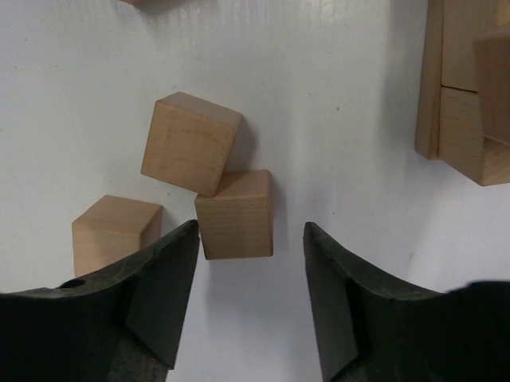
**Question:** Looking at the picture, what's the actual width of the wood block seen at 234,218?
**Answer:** About 3 cm.

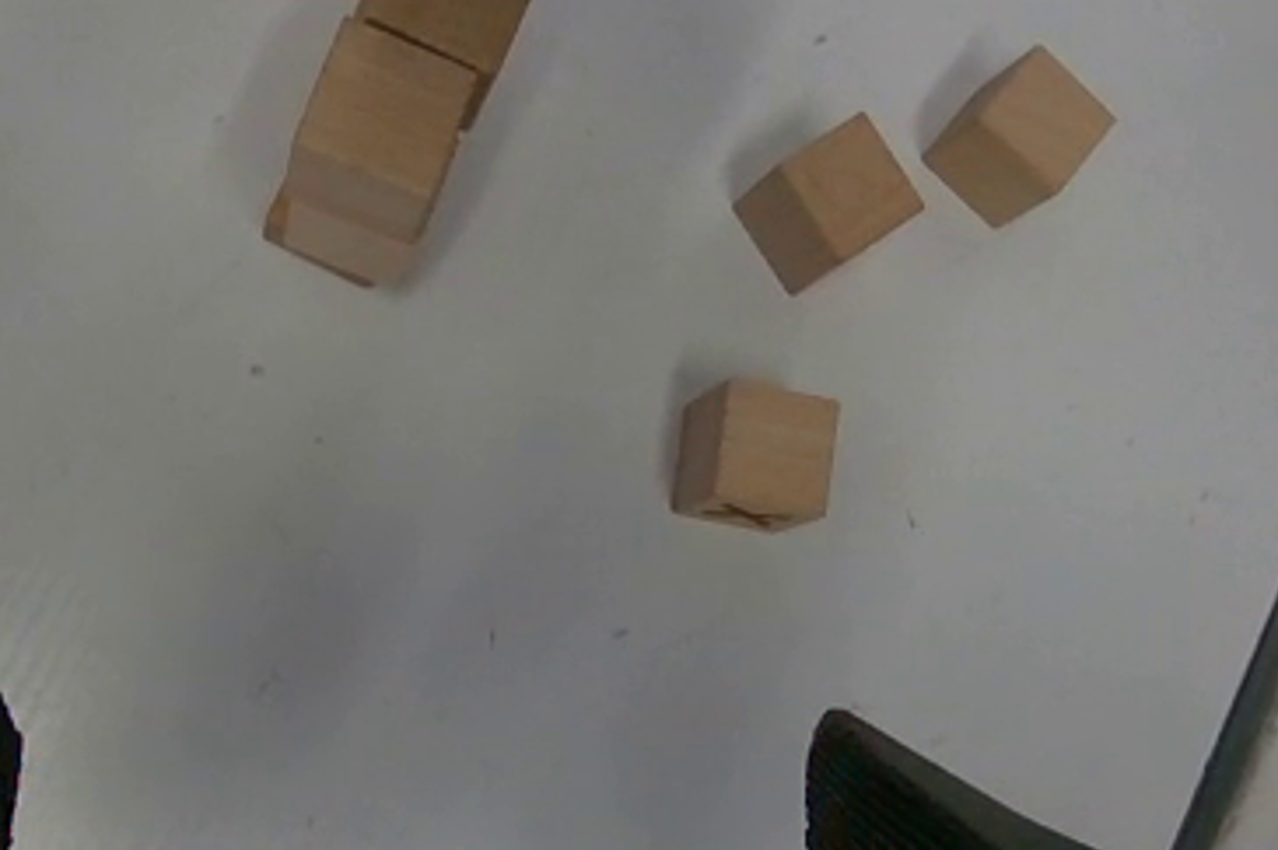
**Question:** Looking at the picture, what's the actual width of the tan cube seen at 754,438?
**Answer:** About 4 cm.

